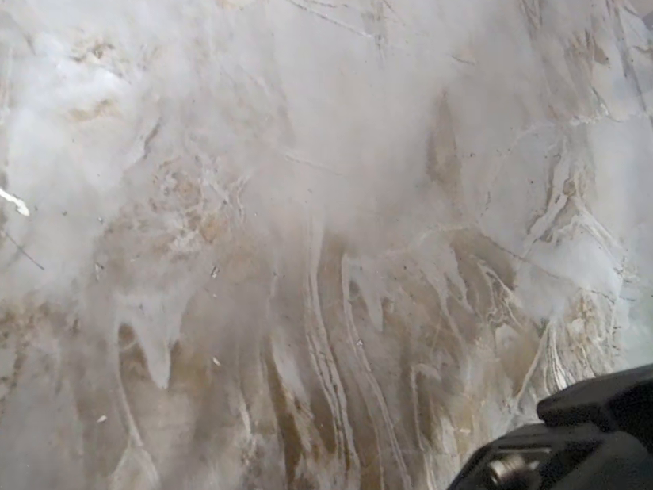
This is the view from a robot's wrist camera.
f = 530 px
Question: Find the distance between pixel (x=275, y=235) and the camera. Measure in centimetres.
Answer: 18.9 centimetres

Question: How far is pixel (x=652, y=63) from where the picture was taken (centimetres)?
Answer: 49.6 centimetres

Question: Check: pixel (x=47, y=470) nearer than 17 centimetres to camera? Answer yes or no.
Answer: yes

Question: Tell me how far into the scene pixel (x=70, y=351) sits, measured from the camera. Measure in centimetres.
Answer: 12.9 centimetres

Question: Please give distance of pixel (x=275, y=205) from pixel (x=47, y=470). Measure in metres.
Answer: 0.112 metres

